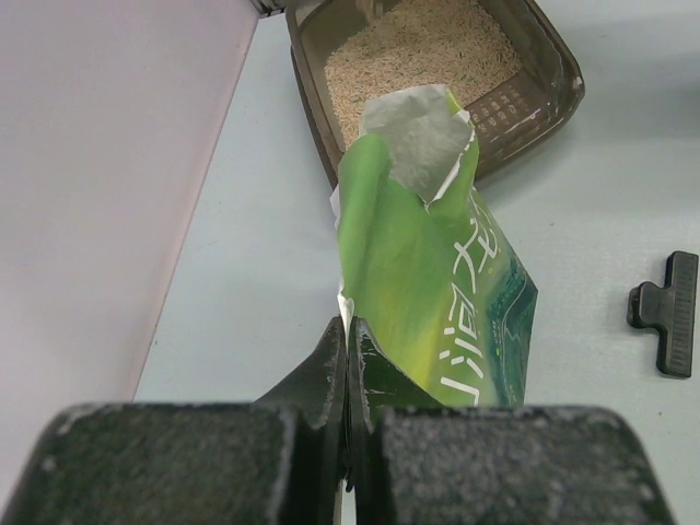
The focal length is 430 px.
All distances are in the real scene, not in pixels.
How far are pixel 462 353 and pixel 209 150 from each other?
0.590 meters

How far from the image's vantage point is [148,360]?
583 mm

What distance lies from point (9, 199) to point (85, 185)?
82mm

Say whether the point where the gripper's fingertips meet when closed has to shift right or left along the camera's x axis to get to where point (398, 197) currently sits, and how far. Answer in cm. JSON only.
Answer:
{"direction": "right", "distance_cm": 2.1}

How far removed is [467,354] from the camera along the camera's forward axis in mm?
209

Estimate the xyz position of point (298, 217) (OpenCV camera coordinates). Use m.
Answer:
(-0.072, -0.063, 0.553)

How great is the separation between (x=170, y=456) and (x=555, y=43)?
458 millimetres

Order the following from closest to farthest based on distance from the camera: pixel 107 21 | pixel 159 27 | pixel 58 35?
pixel 58 35 < pixel 107 21 < pixel 159 27

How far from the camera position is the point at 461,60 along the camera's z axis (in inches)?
20.06

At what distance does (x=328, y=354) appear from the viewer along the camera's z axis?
0.107m

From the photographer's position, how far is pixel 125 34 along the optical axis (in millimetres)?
546

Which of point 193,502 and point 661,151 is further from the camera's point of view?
point 661,151

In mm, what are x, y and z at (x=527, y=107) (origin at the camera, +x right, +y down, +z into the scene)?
(156, -142, 381)

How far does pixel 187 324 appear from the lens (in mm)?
573

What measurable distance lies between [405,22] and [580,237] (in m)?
0.381

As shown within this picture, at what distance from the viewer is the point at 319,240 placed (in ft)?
1.724

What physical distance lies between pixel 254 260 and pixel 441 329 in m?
0.404

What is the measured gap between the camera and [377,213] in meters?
0.168

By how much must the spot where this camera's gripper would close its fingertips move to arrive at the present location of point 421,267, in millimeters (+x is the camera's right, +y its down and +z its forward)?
(32, -17, 40)

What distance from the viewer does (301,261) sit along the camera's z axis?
0.526 meters

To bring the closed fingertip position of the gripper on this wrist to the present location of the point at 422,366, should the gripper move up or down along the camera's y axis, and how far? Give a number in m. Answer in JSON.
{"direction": "down", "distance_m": 0.026}

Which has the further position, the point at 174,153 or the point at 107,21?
the point at 174,153

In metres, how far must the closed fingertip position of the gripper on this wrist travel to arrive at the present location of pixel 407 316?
0.040

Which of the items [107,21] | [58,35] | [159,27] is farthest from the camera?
[159,27]

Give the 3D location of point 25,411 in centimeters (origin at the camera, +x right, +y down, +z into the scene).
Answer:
(-36.4, 16.2, 46.9)

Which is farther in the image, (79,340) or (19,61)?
(79,340)

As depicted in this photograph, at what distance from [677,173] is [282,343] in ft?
1.402
